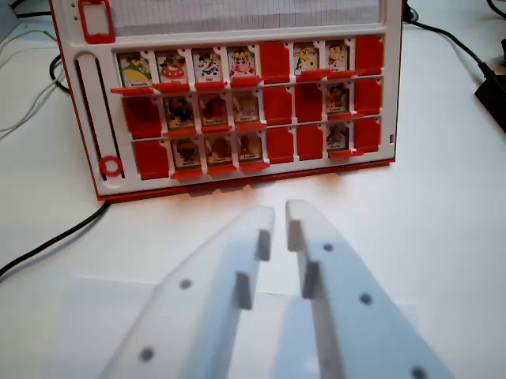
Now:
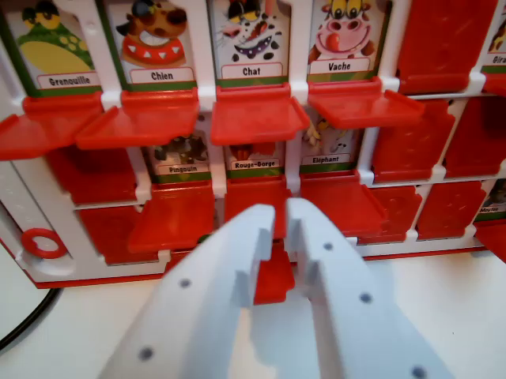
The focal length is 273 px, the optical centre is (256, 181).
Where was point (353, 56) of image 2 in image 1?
[246, 73]
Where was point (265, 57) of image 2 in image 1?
[213, 74]
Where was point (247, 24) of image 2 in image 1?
[206, 62]
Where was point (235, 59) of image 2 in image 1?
[202, 75]
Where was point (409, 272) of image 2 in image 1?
[304, 184]
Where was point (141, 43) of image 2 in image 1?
[168, 69]
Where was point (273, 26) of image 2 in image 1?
[215, 63]
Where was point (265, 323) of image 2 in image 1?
[227, 214]
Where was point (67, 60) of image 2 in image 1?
[140, 76]
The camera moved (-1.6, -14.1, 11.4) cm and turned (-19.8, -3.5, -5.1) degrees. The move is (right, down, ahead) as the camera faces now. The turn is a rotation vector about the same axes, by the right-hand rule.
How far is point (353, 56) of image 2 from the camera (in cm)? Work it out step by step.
Same point in image 1: (246, 73)
Lens distortion: small
Corrected for the turn = (246, 73) rotated by (19.8, 3.5, 5.1) degrees = (279, -59)
Disparity in y = -59 - 56 = -115 px
Pixels from centre = -59 - 181 = -240 px
Depth = (focal length * move down - pixels from centre * move ahead) / disparity = (273 * (-14.1) - (-240) * 11.4) / (-115) = (-3849.3 - (-2736)) / (-115) = -1113.3 / (-115) = 9.7 cm
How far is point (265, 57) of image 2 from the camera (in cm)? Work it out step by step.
Same point in image 1: (213, 74)
Lens distortion: small
Corrected for the turn = (213, 74) rotated by (19.8, 3.5, 5.1) degrees = (239, -60)
Disparity in y = -60 - 57 = -117 px
Pixels from centre = -60 - 181 = -241 px
Depth = (focal length * move down - pixels from centre * move ahead) / disparity = (273 * (-14.1) - (-241) * 11.4) / (-117) = (-3849.3 - (-2747.4)) / (-117) = -1101.9 / (-117) = 9.4 cm
